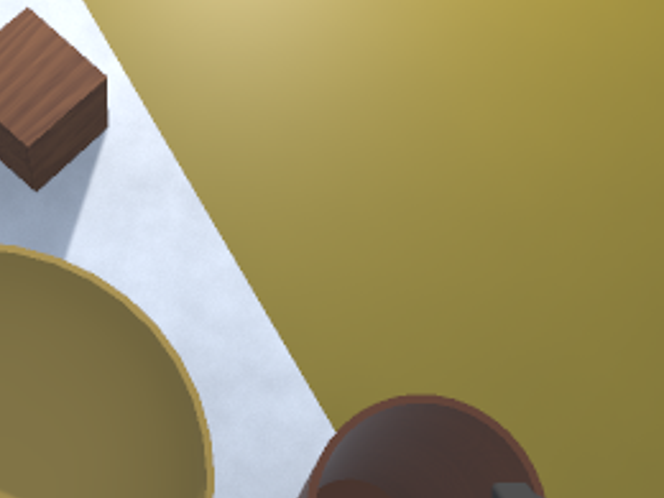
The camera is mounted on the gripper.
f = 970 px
Query: Give the depth of the surface at (190, 172) relative to the camera. Use inches.
Result: 17.9
Query: What is the distance between the camera and the block seen at (31, 98), in inches?
Result: 15.7
Query: Work out whether the surface at (269, 213) or the surface at (440, 420) is the more distant one.
Result: surface at (269, 213)
Query: Could you estimate how far the surface at (149, 478) is from the camera, in inches?
Result: 15.1
Query: Depth of the surface at (634, 330) from the viewer, in inches?
Result: 18.7
Query: Please report the distance between the lens and the surface at (402, 328). Use inches.
Result: 17.7
Query: How far from the camera would you say the surface at (300, 338) is, in inches?
Result: 17.2
Query: In the actual world, the block seen at (31, 98) is how far from the surface at (190, 172), in inches?
Result: 3.3
